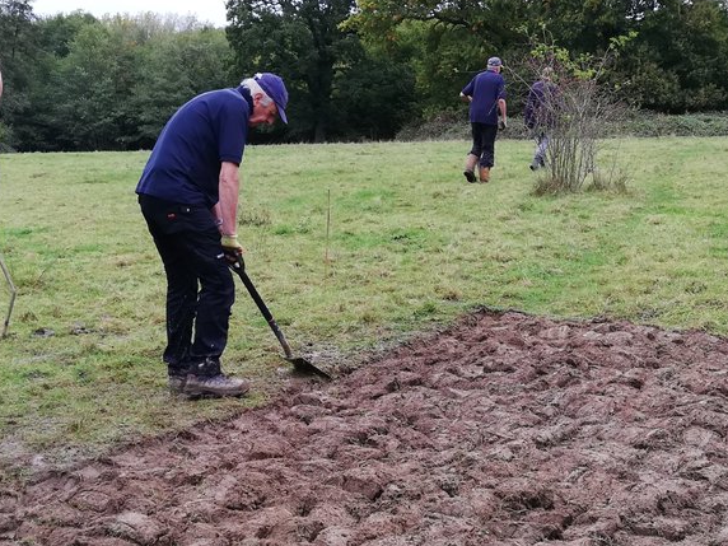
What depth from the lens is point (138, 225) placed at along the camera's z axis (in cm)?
1323

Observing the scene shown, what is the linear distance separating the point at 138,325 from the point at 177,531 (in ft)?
13.2

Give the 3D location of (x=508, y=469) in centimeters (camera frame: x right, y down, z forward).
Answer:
(70, 95, 456)

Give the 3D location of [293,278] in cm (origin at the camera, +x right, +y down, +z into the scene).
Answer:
(-67, 6, 944)

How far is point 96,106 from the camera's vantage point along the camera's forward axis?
5008cm

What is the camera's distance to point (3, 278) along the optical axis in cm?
1013

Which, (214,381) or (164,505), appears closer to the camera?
(164,505)

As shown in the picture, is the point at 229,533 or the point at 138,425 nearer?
the point at 229,533

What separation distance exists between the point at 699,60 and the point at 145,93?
1071 inches

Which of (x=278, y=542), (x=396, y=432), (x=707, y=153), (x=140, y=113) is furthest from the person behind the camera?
(x=140, y=113)

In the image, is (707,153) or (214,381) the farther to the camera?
(707,153)

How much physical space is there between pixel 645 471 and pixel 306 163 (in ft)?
54.8

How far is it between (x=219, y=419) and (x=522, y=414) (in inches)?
69.2

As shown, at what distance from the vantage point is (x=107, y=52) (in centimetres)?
5687

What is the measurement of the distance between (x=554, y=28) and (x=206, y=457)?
31.8 m

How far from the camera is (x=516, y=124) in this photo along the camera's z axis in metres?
27.3

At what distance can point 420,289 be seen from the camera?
8667 mm

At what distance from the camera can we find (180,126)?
6144mm

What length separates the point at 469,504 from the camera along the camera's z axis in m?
4.19

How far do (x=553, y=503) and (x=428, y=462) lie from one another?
32.0 inches

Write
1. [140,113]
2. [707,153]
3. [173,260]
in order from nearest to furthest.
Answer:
[173,260]
[707,153]
[140,113]

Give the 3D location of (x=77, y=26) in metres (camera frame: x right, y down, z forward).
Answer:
(-18.66, -16.11, 66.35)

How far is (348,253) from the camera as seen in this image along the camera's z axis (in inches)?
413
